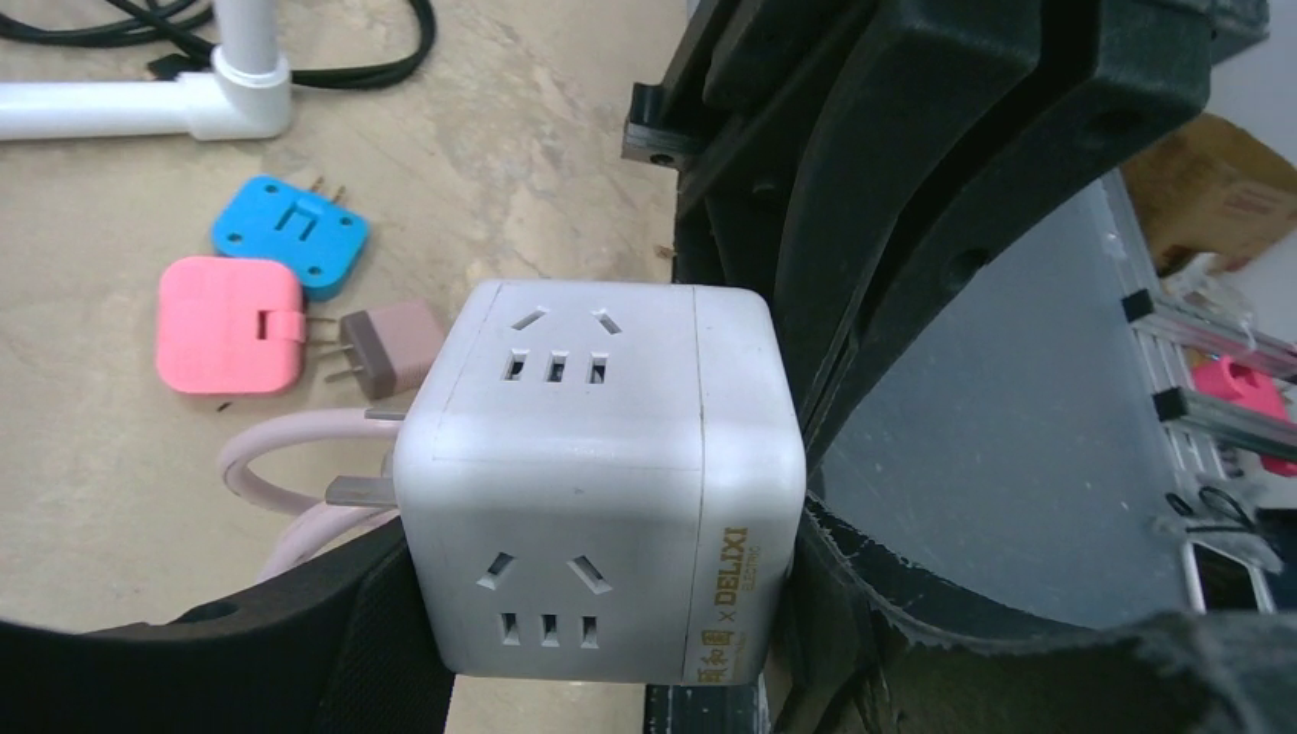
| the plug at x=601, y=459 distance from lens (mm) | 88 |
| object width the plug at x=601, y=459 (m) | 0.056 |
